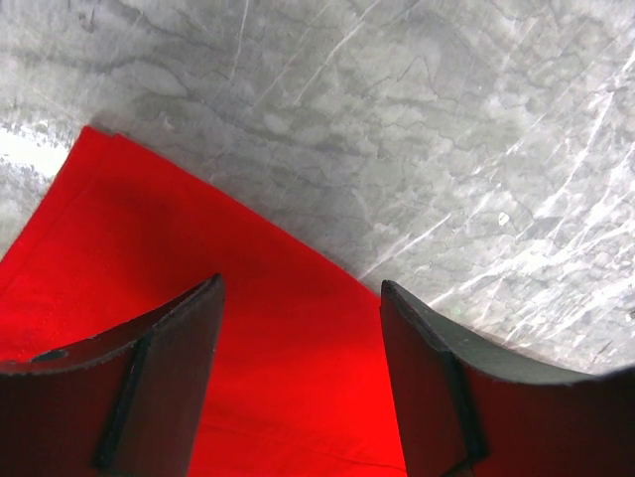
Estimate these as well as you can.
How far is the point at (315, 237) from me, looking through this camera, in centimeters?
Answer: 16.4
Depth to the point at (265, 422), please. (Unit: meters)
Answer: 0.202
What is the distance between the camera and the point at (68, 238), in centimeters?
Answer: 13.0
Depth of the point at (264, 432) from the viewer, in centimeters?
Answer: 20.5
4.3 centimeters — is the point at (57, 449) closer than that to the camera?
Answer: No
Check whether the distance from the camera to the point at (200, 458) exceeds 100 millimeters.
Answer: Yes
